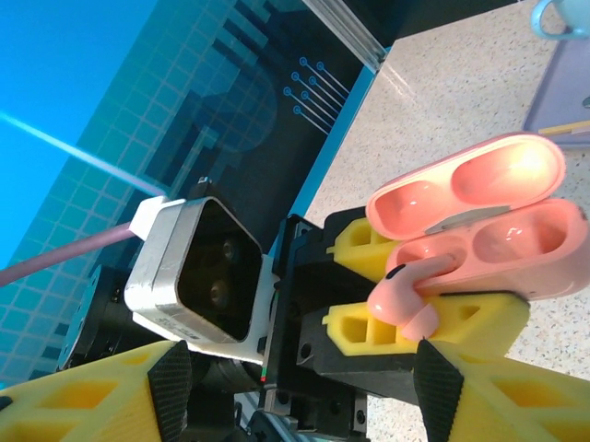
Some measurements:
Looking at the image, is the pink earbud at column 394, row 303 to the left or to the right of the gripper's fingertips? Right.
Keeping the gripper fixed, does the charging case at column 477, row 206 need to slide rightward to come in line with it? No.
Assuming the charging case at column 477, row 206 stays put, should the pink earbud at column 394, row 303 be carried down or up in the picture to reach it? Up.
